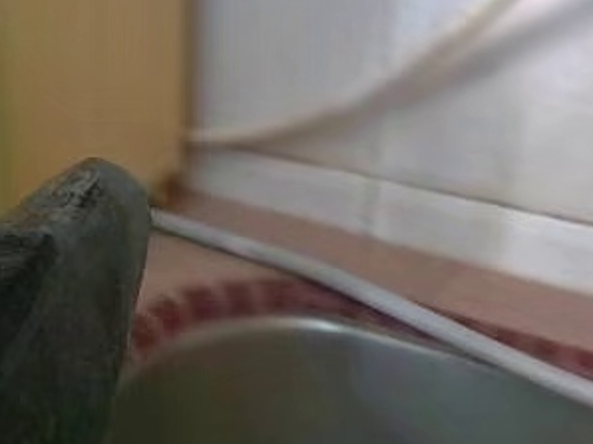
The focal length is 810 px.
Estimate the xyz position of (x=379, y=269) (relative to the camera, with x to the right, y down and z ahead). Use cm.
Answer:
(4.4, 2.5, 42.1)

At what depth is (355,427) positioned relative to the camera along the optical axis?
15.23 inches

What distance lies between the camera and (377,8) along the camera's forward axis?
1.379 ft

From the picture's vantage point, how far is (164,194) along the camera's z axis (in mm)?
475

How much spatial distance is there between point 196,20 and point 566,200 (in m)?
0.24

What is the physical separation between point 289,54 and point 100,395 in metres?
0.38

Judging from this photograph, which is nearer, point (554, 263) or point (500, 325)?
point (500, 325)

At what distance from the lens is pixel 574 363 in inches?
13.76

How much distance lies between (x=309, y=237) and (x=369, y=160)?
0.06 m

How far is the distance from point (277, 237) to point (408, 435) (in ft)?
0.42

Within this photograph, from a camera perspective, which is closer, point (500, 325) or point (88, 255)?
point (88, 255)

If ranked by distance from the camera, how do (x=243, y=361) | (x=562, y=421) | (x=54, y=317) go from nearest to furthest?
(x=54, y=317)
(x=562, y=421)
(x=243, y=361)

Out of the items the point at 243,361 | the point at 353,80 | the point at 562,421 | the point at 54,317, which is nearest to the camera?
the point at 54,317

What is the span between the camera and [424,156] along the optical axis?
43.3 cm

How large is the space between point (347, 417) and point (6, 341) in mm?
335

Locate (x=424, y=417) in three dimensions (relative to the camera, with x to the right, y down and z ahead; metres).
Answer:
(0.059, 0.089, 0.372)

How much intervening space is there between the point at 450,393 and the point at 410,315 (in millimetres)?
39

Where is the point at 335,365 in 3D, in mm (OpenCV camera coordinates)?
(19, 67, 383)

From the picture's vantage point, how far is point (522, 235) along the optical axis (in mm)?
420

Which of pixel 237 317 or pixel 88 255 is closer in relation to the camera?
pixel 88 255

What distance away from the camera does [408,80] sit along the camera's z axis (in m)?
0.42

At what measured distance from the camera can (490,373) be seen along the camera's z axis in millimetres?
351

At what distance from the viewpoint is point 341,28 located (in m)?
0.43
